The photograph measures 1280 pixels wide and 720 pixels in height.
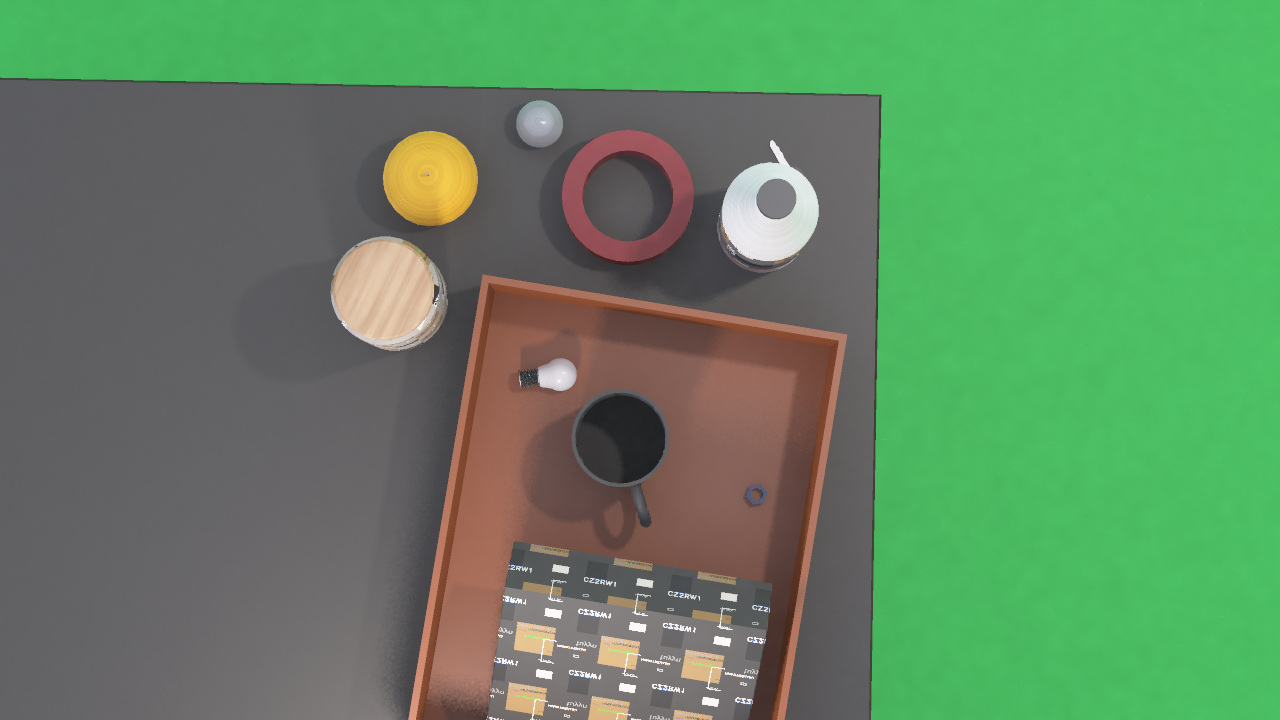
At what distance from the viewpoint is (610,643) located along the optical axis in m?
2.681

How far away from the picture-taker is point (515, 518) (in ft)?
9.219

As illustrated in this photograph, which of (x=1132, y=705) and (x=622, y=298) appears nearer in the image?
(x=622, y=298)

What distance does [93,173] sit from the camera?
282.3 centimetres

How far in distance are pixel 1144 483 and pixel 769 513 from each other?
76.2 cm

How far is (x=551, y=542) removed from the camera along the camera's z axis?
2.809m

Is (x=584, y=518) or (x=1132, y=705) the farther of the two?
(x=1132, y=705)

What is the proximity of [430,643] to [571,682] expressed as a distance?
0.393ft

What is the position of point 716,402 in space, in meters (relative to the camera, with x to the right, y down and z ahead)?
(0.065, 0.036, 2.813)

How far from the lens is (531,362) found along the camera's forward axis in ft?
9.234

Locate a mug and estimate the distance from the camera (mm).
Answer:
[621,442], 2808 mm

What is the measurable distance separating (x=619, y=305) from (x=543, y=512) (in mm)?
207

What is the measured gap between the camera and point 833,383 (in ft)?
8.848

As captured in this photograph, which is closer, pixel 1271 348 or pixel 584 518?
pixel 584 518

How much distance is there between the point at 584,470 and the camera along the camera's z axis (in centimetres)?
271.0

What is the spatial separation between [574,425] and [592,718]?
0.243m

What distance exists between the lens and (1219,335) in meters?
3.455

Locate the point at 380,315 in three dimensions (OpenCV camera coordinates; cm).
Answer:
(-20.8, -3.6, 266.5)
